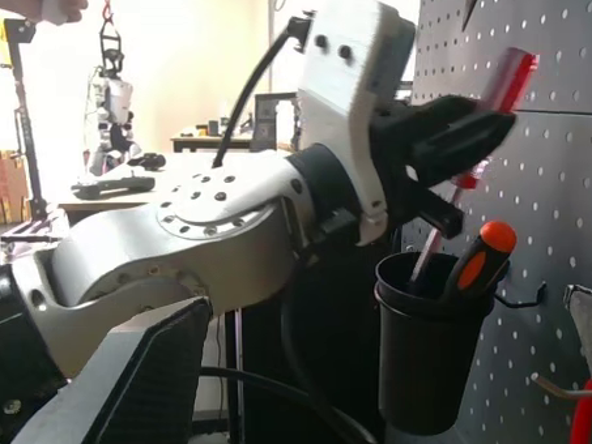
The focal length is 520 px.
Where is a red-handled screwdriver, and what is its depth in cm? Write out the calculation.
Position in the image: (473, 276)
Edges: (454, 300), (507, 226)
Span in the image = √((507 - 454)² + (300 - 226)²) = 91 px
True span ≈ 5.6 cm
Depth = focal length × true span / span in the image = 520 × 5.6 / 91 = 32.0 cm
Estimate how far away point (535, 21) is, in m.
0.352
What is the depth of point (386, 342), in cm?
36.8
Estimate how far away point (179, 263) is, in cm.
20.8
